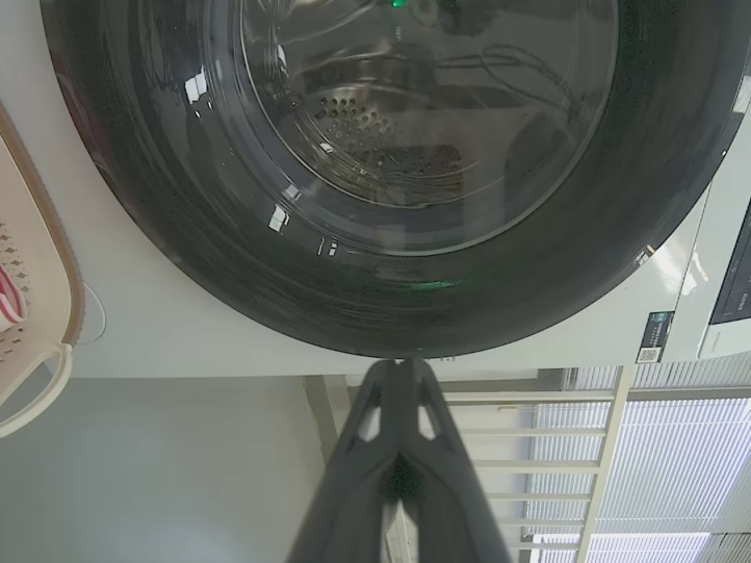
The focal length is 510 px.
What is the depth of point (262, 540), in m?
1.301
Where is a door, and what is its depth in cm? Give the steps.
Pixel: (167, 187)
Edges: (83, 141), (728, 141)
Apparent size = 728 − 83 = 645 px
True size ≈ 48.2 cm
Depth = focal length × true size ÷ apparent size = 510 × 48.2 ÷ 645 = 38.1 cm
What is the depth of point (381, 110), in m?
0.441
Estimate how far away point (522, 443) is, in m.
2.097
